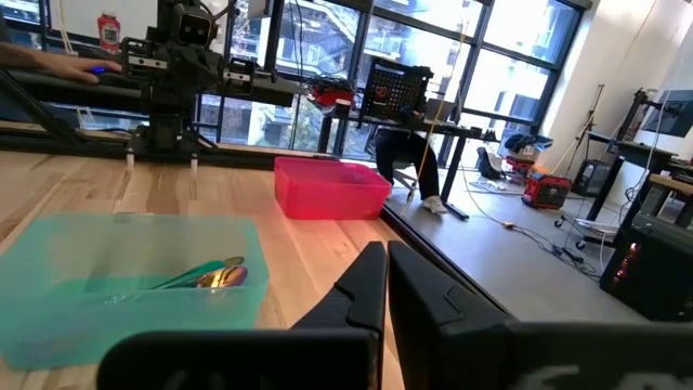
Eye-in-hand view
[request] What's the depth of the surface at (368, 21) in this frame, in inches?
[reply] 139.7in
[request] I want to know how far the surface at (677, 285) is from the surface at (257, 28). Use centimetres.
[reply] 358.3cm
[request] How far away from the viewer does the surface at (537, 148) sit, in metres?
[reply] 4.872m
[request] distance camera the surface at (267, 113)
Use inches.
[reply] 139.0in
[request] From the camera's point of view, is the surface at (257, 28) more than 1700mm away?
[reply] yes
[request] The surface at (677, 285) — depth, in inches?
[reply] 83.5in
